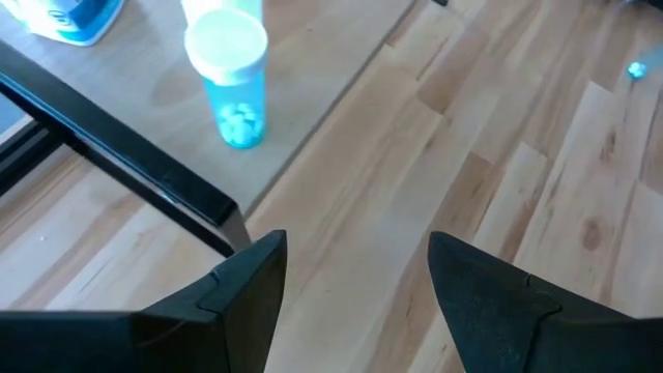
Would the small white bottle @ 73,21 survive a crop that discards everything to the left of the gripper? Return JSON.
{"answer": "no"}
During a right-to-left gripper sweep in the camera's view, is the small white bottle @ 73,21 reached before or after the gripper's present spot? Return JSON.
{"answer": "after"}
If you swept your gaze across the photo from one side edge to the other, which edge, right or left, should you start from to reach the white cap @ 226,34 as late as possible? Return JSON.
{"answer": "right"}
